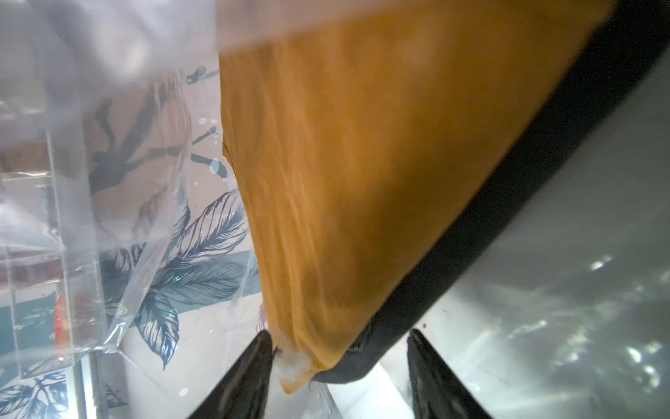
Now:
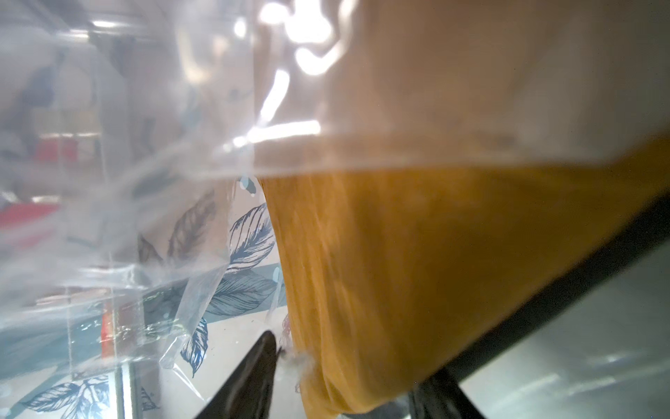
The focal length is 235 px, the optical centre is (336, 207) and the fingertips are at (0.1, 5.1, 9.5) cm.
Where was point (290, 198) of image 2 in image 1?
[259, 166]
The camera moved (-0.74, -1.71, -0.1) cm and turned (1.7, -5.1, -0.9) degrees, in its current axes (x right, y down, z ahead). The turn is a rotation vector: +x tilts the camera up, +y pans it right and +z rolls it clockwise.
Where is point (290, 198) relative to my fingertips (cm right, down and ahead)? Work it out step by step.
In image 1: (259, 166)
Lens distortion: small
Without the rotation = (259, 166) rotated by (-1.7, 5.1, 0.9) degrees = (282, 173)
Disparity in y = 173 - 198 = -25 px
Pixels from centre = 173 - 207 = -34 px
Depth = (focal length * move down - pixels from centre * move ahead) / disparity = (235 * (-1.71) - (-34) * (-0.1)) / (-25) = (-401.85 - 3.4) / (-25) = -405.25 / (-25) = 16.2 cm
Right of the camera = (x - centre x) * depth / focal length = (290 - 336) * 16.2 / 235 = -3.2 cm
Down from the camera = (y - centre y) * depth / focal length = (198 - 207) * 16.2 / 235 = -0.6 cm
Offset = (right, down, depth) - fingertips = (-3.2, -0.6, 16.2) - (0.1, 5.1, 9.5) = (-3.3, -5.7, 6.7) cm
Between the fingers? no
